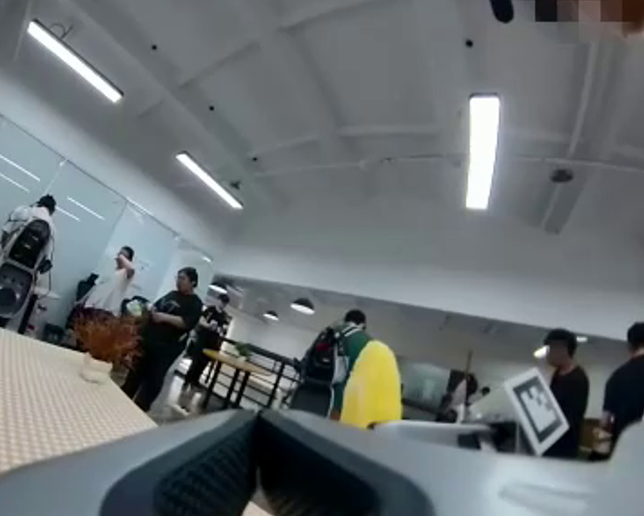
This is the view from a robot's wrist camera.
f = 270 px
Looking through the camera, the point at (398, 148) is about 345.3 cm away.
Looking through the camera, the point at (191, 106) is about 302.1 cm away.
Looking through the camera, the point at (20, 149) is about 189.2 cm away.
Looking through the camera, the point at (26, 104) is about 185.6 cm away.
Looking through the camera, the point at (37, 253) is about 148.6 cm away.
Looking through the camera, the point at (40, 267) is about 152.2 cm away.
